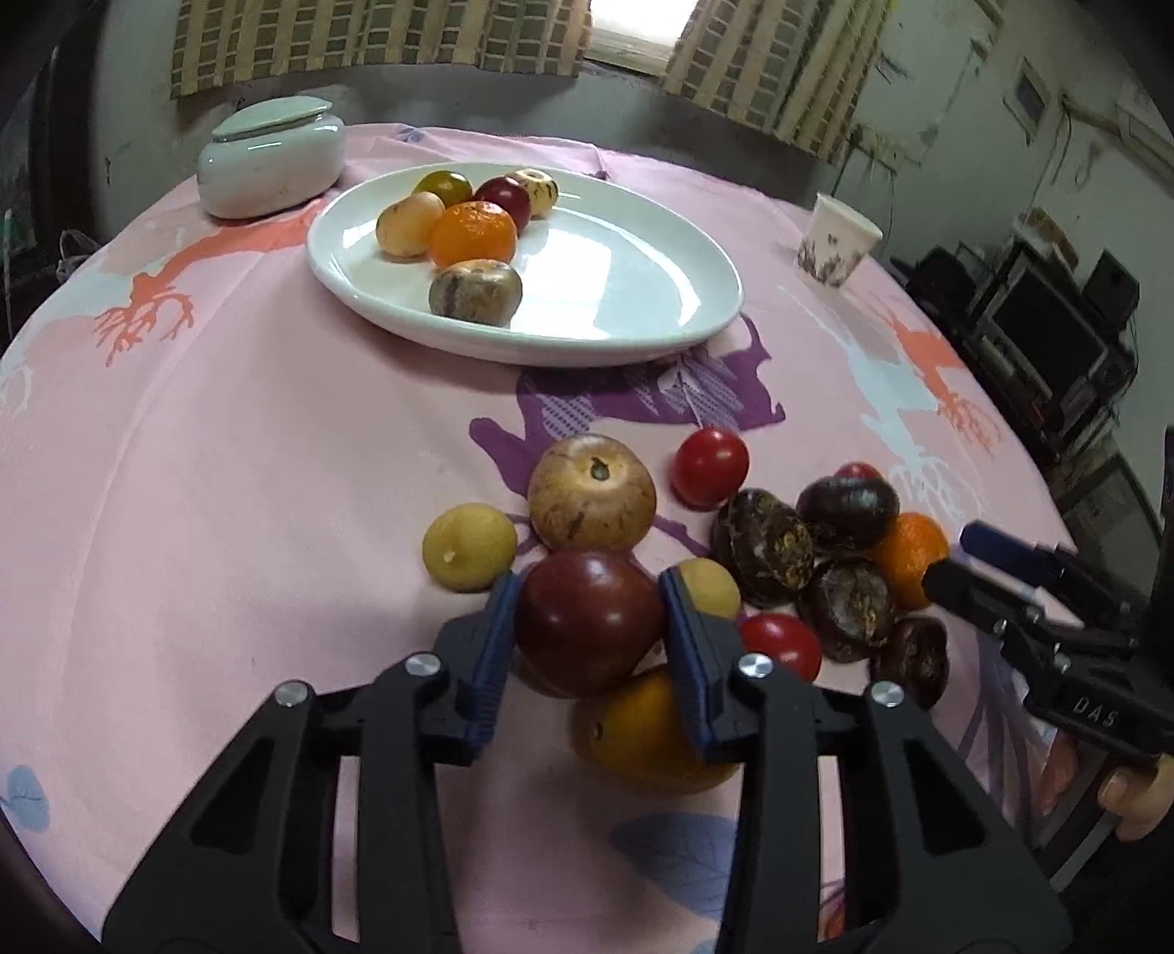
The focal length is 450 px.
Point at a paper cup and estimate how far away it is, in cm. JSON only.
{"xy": [841, 236], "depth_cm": 31.7}
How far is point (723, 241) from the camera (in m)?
0.367
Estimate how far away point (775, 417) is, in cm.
22.2
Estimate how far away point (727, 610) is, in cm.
12.6
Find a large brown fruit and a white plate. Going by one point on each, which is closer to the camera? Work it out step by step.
Large brown fruit: pixel (588, 614), depth: about 10.0 cm
White plate: pixel (621, 282), depth: about 26.1 cm
Comparison: 10.0 < 26.1
Closer: large brown fruit
